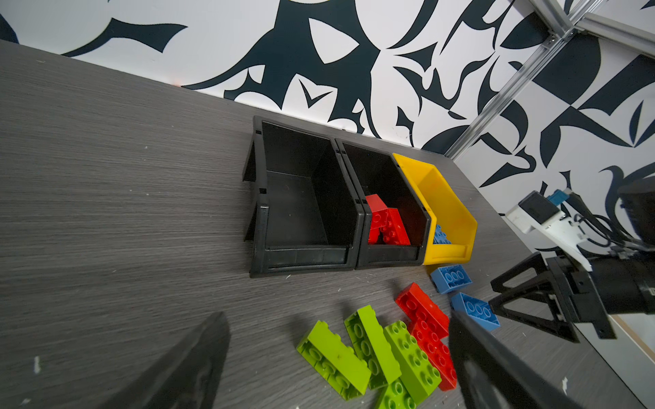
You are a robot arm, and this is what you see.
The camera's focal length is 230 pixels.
Q1. Please state how far the bright yellow plastic bin near (449,213) has to travel left/right, up/down and forward/back, in directions relative to the camera, to get to the black bin near (303,232). In cm, please. No need to be exact. Use signs: + is right and up and forward.
A1. (-26, -2, -11)

Q2. Taking the blue studded rectangular plastic brick near (467,304) as reference, does the black bin near (303,232) lie to the right or left of it in the picture?
A2. left

Q3. Is the blue studded rectangular plastic brick near (467,304) down or up from the bright yellow plastic bin near (449,213), going by the image?
A3. down

